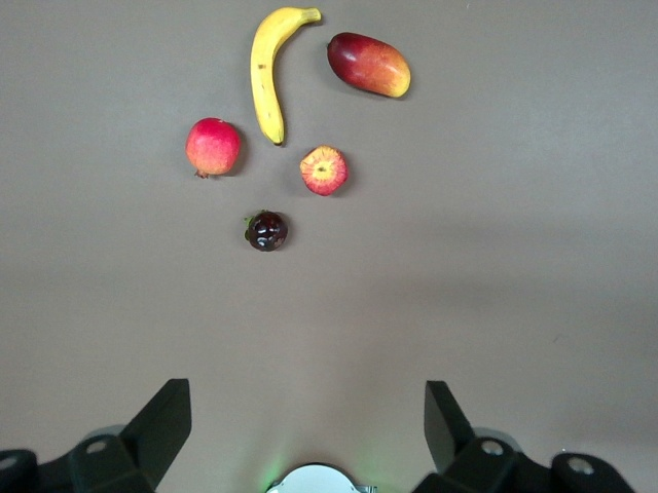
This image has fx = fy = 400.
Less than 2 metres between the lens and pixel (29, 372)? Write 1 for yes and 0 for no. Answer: 1
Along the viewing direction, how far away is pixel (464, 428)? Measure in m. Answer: 0.116 metres
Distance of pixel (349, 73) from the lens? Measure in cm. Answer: 53.7 centimetres
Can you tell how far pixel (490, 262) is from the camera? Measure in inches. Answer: 24.7 inches
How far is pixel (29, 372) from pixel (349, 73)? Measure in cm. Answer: 74.7 centimetres
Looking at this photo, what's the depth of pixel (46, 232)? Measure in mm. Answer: 650 millimetres
